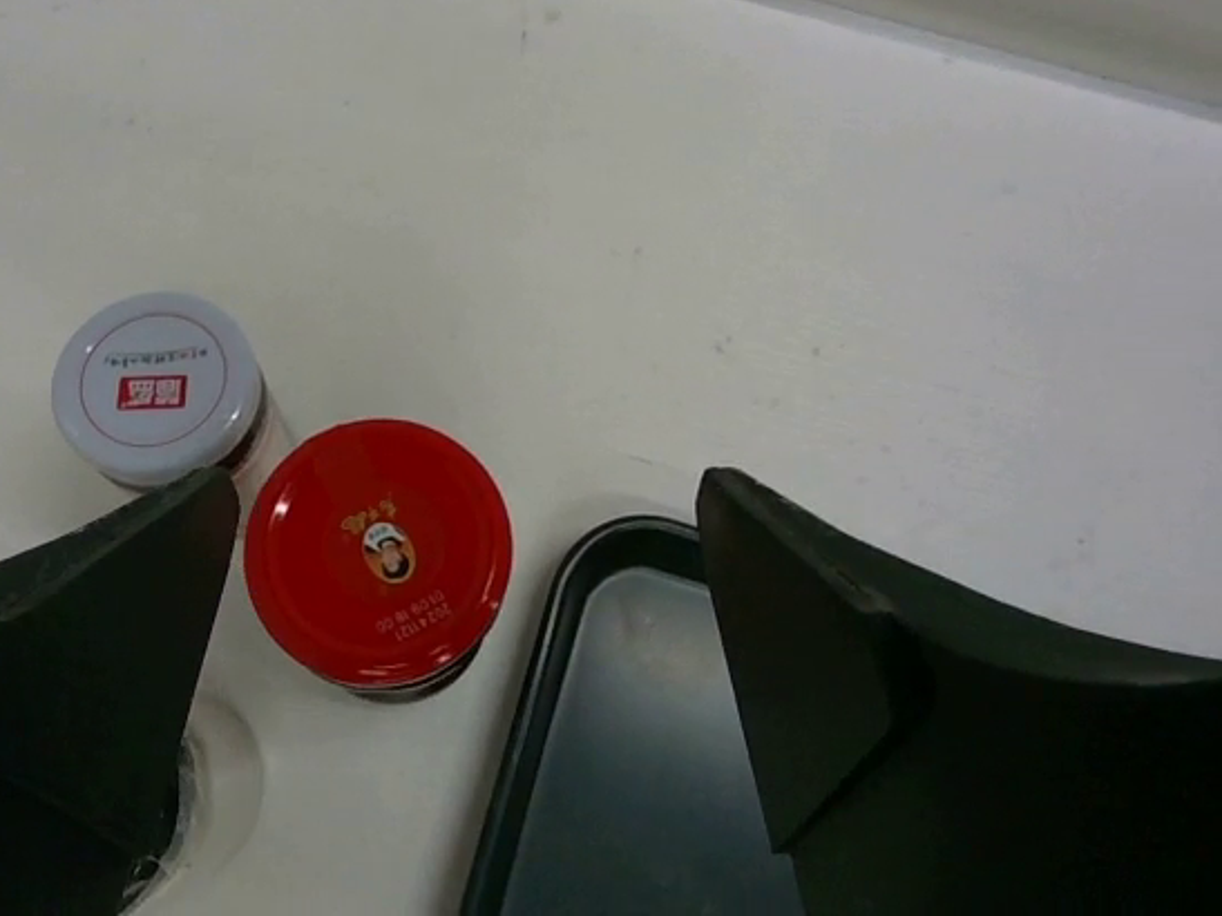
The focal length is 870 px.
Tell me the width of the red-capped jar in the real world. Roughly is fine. ~6 cm
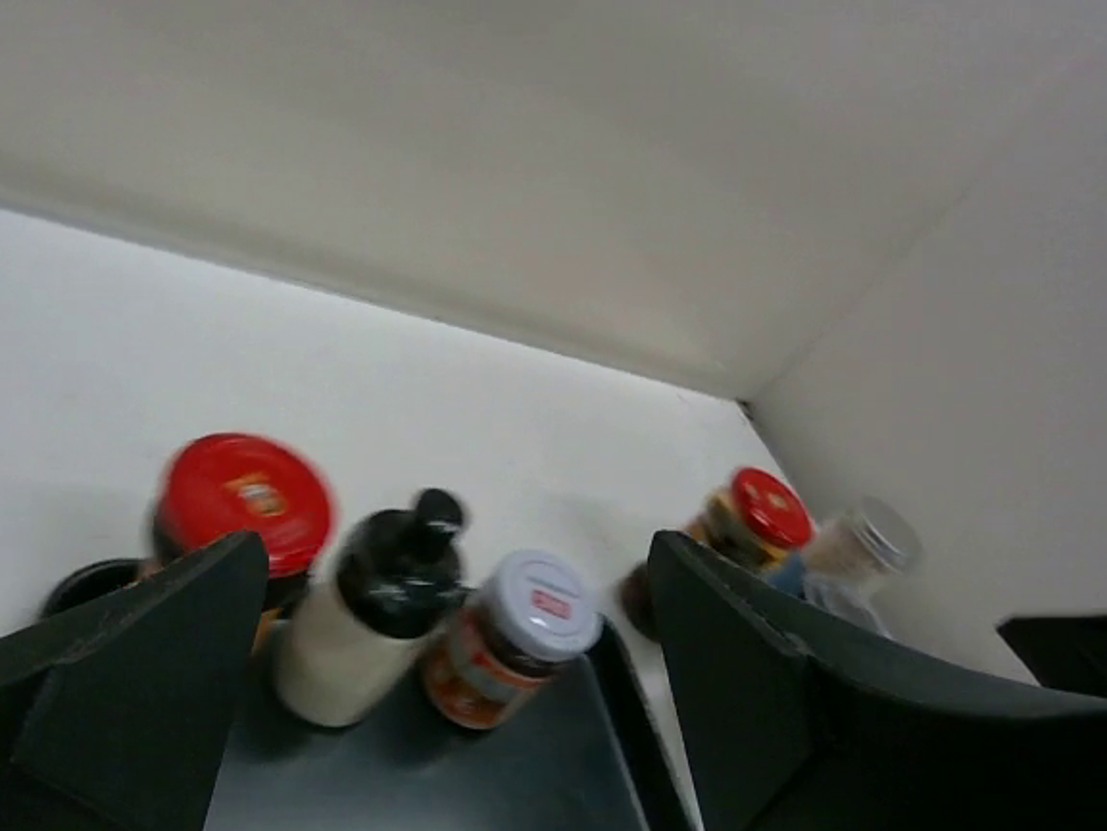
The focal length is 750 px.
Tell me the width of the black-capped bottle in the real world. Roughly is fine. ~5 cm
